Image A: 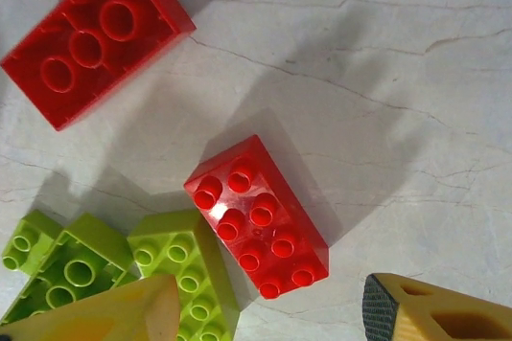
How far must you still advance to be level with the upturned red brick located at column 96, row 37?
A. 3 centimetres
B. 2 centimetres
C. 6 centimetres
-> C
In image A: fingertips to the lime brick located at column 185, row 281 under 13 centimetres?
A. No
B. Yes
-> B
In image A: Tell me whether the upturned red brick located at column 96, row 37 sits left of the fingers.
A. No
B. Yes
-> B
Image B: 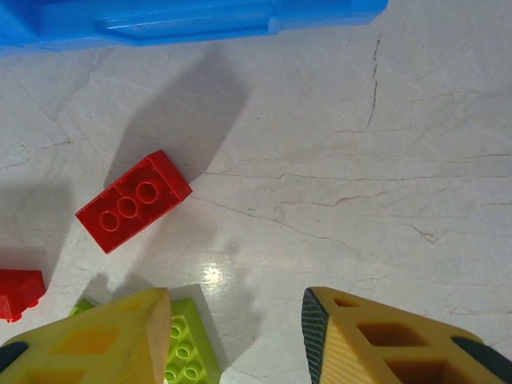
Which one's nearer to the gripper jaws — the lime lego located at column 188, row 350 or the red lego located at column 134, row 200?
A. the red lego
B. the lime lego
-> A
